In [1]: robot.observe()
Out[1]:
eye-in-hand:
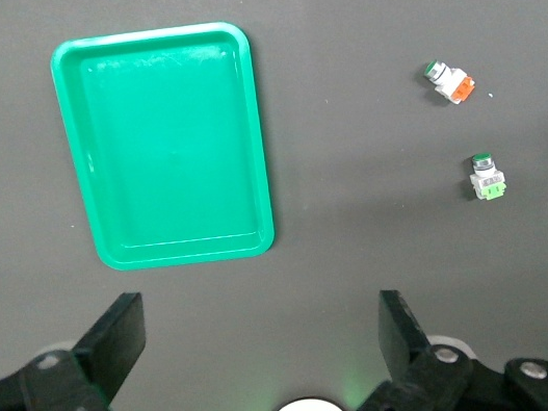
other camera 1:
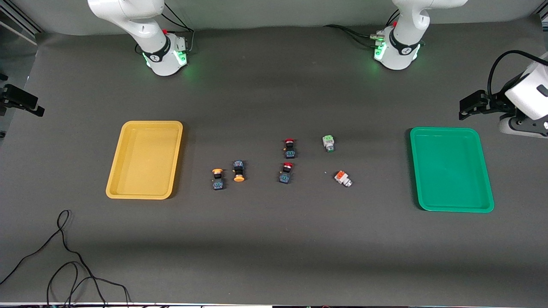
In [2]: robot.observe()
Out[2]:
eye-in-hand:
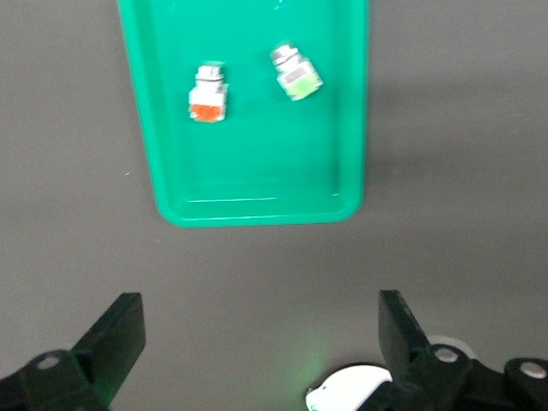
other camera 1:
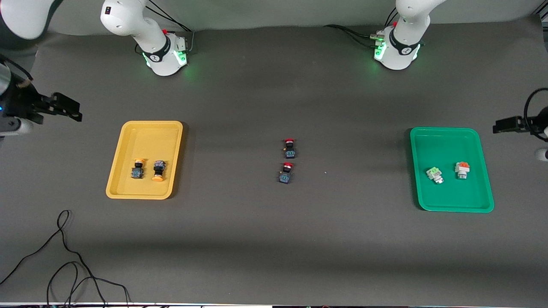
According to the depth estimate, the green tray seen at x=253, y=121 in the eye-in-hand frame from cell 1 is 55 centimetres from the camera.
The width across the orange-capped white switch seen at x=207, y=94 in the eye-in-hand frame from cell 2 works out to 4 centimetres.
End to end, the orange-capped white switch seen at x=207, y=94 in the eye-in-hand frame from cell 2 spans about 7 centimetres.
